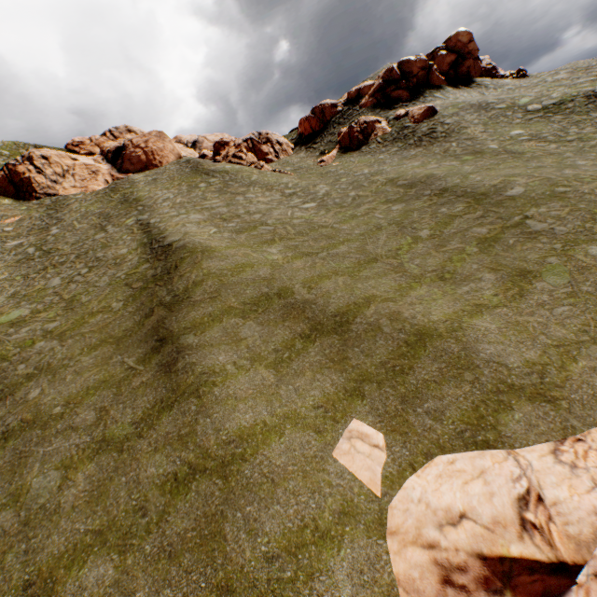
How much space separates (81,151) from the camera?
5741 cm

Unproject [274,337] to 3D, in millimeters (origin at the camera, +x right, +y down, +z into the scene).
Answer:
(-1055, 1717, 13242)

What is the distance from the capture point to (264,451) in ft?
29.5

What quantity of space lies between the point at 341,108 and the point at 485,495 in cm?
5377

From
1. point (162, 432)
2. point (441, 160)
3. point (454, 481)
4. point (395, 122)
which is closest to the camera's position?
point (454, 481)

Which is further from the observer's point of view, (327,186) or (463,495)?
(327,186)

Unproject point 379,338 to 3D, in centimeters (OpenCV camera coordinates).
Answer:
(326, 160, 1207)

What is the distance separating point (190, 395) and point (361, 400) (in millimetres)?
6245

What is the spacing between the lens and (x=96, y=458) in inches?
407

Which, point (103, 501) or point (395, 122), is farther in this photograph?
point (395, 122)

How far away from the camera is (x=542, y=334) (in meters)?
10.5

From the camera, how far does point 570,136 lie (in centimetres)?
2481

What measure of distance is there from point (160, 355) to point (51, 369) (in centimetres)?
627

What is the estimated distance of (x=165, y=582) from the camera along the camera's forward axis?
7.14m

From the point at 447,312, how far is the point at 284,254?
33.8ft

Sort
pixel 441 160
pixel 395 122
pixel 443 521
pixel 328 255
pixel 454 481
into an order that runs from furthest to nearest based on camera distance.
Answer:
pixel 395 122 > pixel 441 160 > pixel 328 255 > pixel 454 481 > pixel 443 521

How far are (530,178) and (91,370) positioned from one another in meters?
27.2

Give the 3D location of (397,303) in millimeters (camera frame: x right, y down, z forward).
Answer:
(4425, 229, 13297)

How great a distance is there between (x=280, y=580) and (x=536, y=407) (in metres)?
8.16

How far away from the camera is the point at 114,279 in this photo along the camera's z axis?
20438 mm

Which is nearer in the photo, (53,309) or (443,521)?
(443,521)

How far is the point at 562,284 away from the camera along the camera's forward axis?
12.2 m

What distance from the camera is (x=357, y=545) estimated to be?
6.98 metres
